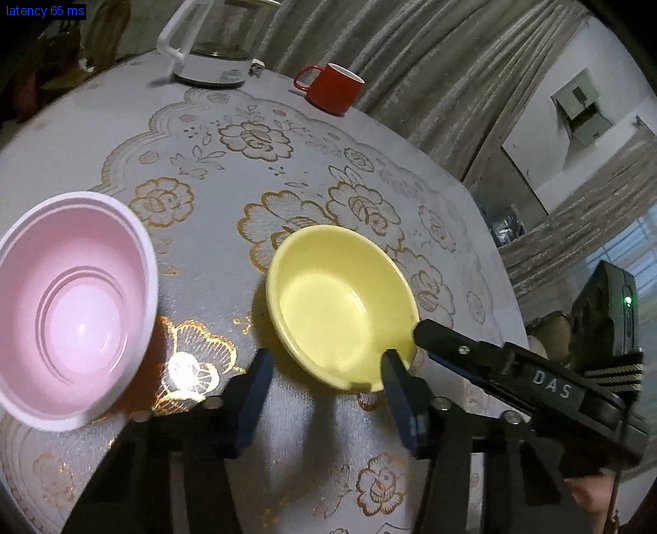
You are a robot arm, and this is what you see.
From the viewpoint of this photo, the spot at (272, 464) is 125 millimetres away.
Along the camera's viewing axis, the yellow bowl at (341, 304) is 203 millimetres out.
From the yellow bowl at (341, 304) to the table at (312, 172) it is 165 millimetres.
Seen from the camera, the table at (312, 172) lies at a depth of 273 millimetres.
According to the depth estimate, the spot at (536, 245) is 1698 millimetres from the camera.
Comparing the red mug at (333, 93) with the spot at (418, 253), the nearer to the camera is the spot at (418, 253).
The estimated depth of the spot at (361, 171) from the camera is 334 millimetres.
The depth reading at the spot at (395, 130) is 1439 millimetres.
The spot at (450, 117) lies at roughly 1215 millimetres from the camera.
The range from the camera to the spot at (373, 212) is 298 millimetres.
